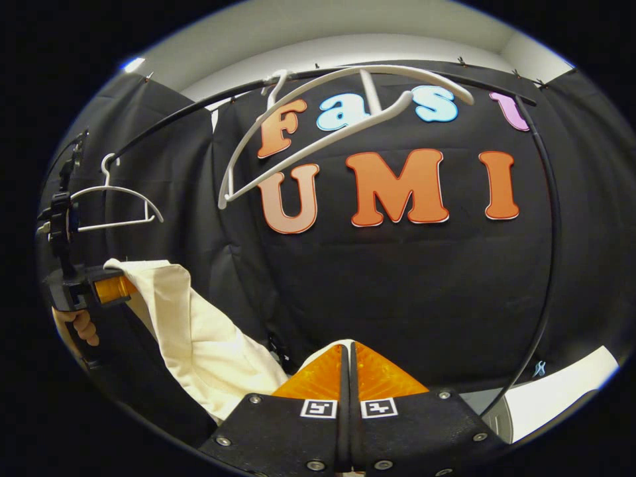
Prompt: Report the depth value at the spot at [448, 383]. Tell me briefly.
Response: The depth of the spot at [448, 383] is 75.1 cm.

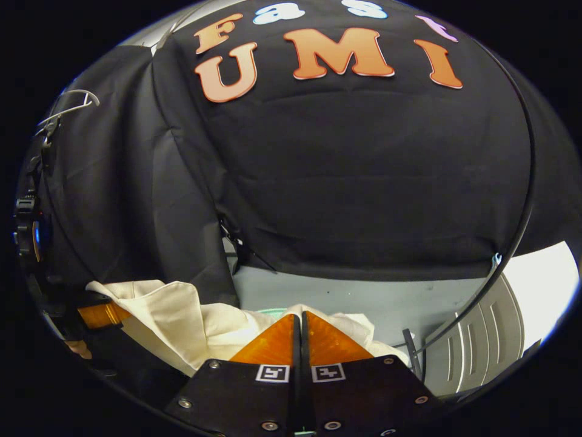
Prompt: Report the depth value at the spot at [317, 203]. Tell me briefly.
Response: The depth of the spot at [317, 203] is 90.5 cm.

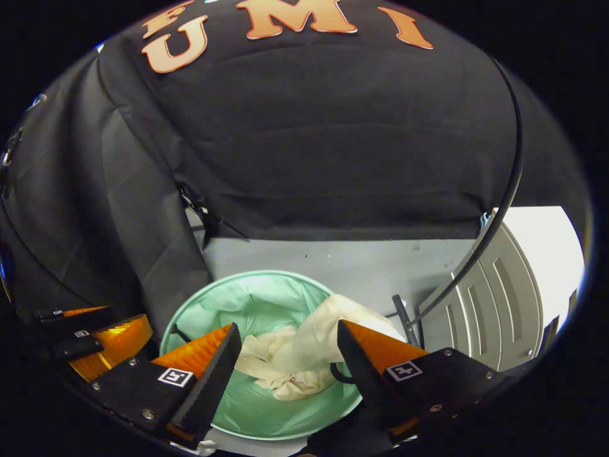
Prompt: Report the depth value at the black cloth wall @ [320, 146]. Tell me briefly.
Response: The depth of the black cloth wall @ [320, 146] is 75.7 cm.

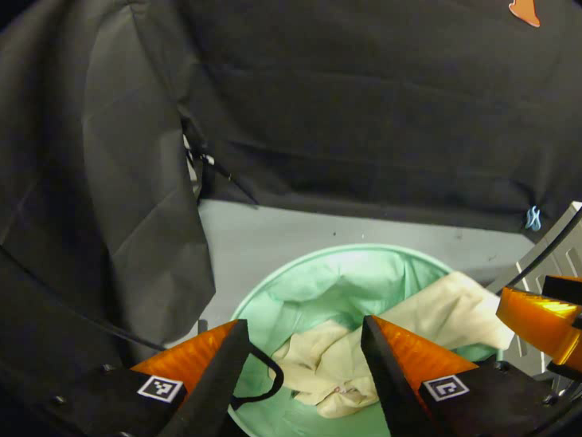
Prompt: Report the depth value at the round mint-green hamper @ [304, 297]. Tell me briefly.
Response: The depth of the round mint-green hamper @ [304, 297] is 37.4 cm.

